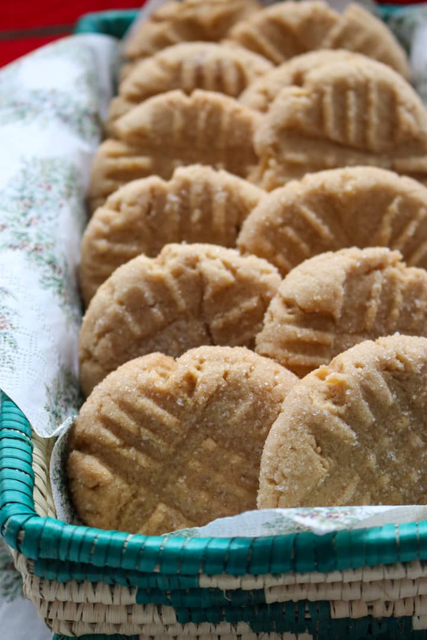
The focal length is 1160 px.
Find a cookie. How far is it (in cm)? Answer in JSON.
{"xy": [175, 439], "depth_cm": 31.2}
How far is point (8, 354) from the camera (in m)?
0.328
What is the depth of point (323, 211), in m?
0.361
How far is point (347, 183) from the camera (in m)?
0.361
